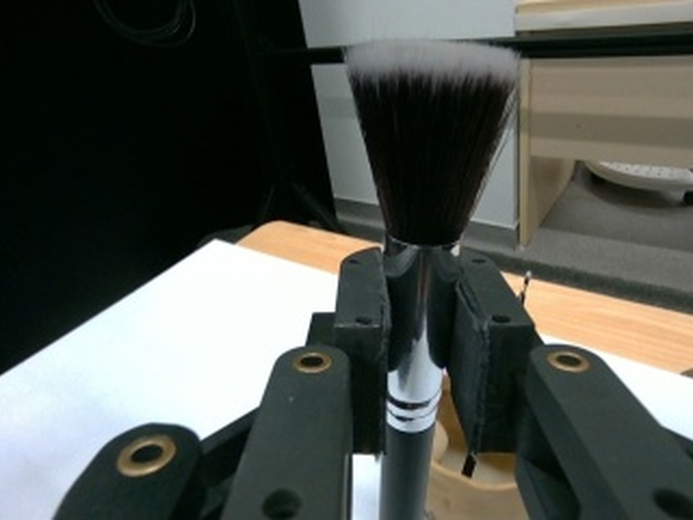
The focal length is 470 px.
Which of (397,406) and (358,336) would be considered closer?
(358,336)

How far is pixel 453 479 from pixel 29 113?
1.240 m

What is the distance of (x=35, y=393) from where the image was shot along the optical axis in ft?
1.426

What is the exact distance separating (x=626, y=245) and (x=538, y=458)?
5.386 feet

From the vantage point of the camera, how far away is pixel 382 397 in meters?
0.080

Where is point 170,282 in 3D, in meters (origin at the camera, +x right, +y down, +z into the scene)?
(-0.203, 0.026, 0.555)

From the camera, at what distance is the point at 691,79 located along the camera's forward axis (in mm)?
1062

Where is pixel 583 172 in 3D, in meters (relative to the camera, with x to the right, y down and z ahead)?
(0.996, -0.368, 1.911)

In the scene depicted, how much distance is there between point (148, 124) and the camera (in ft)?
4.323

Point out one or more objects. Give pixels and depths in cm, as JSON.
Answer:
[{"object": "cup", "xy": [458, 479], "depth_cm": 21.0}]

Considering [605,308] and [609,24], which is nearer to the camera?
[605,308]

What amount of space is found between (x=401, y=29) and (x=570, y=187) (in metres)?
0.954

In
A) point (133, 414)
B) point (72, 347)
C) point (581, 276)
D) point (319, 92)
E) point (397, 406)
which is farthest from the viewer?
point (319, 92)

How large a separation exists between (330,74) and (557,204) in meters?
0.967

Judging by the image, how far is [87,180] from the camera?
1.211 metres

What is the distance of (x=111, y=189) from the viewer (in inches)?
49.78

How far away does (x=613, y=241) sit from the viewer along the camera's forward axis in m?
1.485

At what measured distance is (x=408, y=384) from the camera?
0.100 m
